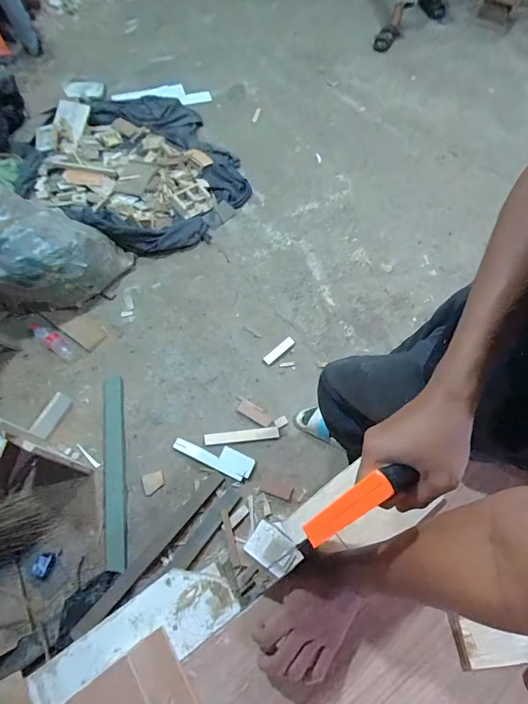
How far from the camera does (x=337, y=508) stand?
321 mm

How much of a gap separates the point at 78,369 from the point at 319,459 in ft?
3.126

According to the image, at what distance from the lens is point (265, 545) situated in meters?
1.092

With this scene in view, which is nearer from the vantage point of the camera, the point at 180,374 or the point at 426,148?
the point at 180,374

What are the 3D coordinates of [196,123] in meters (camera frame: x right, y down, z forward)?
(-0.367, -1.248, 1.982)

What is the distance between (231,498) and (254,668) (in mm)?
768

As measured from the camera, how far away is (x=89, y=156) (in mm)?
1728

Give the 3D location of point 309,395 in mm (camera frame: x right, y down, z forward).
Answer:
(166, 159, 1330)

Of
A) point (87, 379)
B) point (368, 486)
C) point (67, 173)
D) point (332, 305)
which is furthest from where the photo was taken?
point (67, 173)

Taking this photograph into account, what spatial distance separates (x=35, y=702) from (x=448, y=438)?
52.5cm

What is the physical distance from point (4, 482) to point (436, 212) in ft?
6.722

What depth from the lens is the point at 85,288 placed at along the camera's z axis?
140.0 cm

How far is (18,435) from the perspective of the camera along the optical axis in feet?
2.939

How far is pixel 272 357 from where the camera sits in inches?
55.60

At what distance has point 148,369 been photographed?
4.530 feet

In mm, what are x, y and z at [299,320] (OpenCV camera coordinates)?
(144, -127, 1478)

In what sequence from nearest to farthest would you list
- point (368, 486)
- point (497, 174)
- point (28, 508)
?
point (368, 486) → point (28, 508) → point (497, 174)

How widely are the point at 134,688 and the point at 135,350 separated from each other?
1.171 m

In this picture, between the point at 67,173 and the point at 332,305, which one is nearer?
the point at 332,305

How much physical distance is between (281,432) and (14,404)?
944 millimetres

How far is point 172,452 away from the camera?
1.246 metres

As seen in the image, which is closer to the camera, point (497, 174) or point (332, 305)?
point (332, 305)

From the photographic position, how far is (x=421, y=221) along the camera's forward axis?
1709mm
